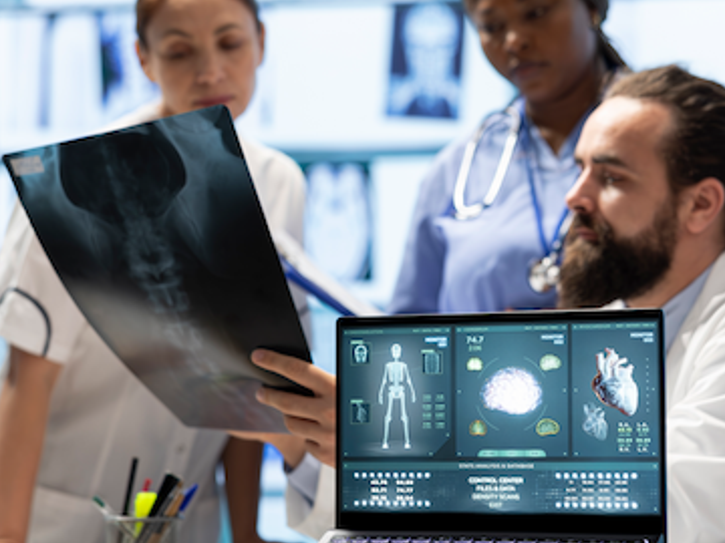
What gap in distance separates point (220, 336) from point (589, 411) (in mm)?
437

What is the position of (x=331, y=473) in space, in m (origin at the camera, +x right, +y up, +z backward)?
(-0.04, -0.25, -1.44)

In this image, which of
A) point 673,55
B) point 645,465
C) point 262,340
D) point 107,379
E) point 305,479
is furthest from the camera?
point 673,55

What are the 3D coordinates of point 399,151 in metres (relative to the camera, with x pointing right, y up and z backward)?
(0.10, 0.33, -3.14)

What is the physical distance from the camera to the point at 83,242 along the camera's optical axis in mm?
1375

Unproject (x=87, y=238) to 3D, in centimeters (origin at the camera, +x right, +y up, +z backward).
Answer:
(-33, 4, -136)

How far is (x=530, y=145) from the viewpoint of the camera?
84.5 inches

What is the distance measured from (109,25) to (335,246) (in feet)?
2.88

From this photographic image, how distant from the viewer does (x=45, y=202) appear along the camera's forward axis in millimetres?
1376

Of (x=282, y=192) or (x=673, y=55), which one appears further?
(x=673, y=55)

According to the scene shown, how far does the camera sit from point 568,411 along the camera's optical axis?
1.09m

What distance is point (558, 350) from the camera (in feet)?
3.59

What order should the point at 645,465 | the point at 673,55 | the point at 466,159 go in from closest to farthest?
1. the point at 645,465
2. the point at 466,159
3. the point at 673,55

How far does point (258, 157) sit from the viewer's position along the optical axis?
194cm

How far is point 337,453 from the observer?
1.15 meters

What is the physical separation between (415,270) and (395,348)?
108 cm

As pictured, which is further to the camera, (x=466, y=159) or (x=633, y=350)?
(x=466, y=159)

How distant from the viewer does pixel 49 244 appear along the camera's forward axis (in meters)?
1.43

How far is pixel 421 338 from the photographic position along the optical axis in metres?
1.14

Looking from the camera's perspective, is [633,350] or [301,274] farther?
[301,274]

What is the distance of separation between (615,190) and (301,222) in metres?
0.55

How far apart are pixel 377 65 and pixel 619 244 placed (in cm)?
157

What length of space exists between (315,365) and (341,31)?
6.63 ft
